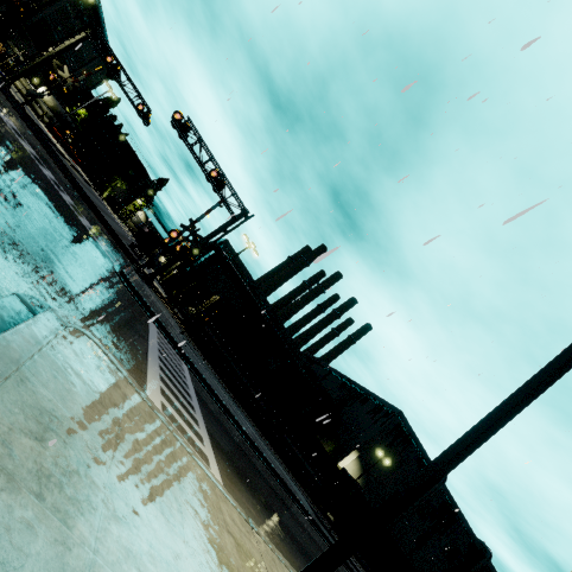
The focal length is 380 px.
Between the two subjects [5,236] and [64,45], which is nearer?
[5,236]

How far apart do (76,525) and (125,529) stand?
2.10 ft

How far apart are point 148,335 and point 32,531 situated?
11.7 m

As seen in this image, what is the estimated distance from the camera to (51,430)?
292cm

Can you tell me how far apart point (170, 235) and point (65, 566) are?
23826 mm

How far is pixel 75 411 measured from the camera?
353cm

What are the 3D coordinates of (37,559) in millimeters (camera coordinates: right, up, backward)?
(-1412, -1553, -1908)

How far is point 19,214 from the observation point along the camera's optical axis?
794 cm

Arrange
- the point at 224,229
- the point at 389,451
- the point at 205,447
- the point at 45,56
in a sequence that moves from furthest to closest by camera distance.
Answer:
the point at 389,451
the point at 45,56
the point at 224,229
the point at 205,447

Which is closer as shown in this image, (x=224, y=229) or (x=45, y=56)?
(x=224, y=229)

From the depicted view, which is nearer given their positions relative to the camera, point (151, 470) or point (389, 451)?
point (151, 470)

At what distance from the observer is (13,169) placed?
10831 millimetres

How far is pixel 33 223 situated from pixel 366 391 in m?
54.5

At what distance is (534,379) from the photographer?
567 centimetres

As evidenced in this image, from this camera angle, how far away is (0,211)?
678cm

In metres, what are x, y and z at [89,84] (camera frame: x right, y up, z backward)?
(-34.34, 34.37, -66.24)

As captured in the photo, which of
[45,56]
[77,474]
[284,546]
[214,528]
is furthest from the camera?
[45,56]

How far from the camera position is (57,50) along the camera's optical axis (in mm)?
30939

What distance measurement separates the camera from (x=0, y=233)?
5971mm

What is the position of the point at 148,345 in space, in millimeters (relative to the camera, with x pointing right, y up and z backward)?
(-4434, -1964, -11679)

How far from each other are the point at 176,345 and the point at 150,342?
5.24 metres

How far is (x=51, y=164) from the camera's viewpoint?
78.1 feet

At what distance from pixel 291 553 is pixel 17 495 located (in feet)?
33.9
